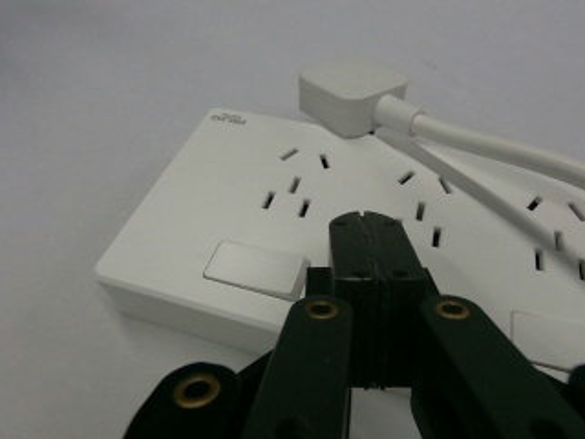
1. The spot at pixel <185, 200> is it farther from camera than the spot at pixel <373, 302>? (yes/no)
Yes
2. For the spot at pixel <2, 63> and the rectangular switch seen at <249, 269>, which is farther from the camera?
spot at pixel <2, 63>
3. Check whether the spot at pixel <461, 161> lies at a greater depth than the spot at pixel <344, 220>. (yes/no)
Yes
